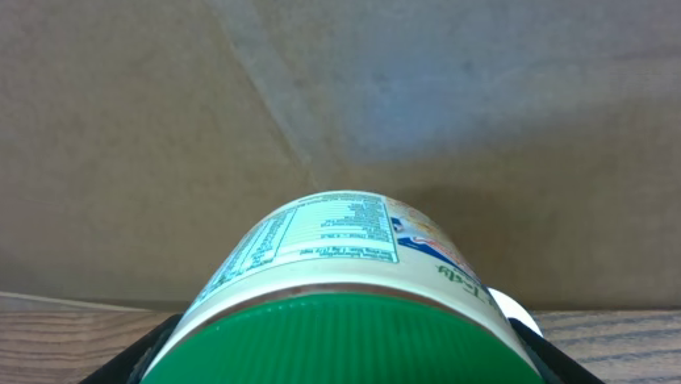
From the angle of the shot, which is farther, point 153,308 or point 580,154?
point 153,308

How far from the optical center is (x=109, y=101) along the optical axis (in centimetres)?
16.4

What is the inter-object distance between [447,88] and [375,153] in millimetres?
37

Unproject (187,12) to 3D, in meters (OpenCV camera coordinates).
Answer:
(-0.046, -0.054, 0.128)

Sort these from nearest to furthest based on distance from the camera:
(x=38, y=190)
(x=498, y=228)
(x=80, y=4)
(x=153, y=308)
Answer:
(x=80, y=4) < (x=498, y=228) < (x=38, y=190) < (x=153, y=308)

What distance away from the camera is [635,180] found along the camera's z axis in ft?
0.451

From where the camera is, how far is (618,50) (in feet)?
0.358

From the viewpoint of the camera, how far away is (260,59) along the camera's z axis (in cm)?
13.5

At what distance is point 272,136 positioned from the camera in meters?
0.159

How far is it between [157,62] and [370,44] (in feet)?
0.243

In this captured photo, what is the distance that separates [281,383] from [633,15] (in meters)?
0.116

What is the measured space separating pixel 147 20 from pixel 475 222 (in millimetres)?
136

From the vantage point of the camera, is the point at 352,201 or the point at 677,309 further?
the point at 677,309

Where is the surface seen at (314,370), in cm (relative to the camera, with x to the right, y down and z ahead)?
(-0.3, 2.4, 5.9)

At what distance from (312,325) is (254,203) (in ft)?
0.435

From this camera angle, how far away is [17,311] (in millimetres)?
379

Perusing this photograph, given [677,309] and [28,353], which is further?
[28,353]

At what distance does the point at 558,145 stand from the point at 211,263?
0.611 feet

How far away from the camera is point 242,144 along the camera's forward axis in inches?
6.49

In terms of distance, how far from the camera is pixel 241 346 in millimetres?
63

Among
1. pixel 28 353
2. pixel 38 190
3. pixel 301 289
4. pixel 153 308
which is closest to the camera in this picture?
pixel 301 289

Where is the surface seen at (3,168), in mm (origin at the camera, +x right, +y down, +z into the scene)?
(-170, -12, 217)

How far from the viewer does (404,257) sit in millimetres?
79
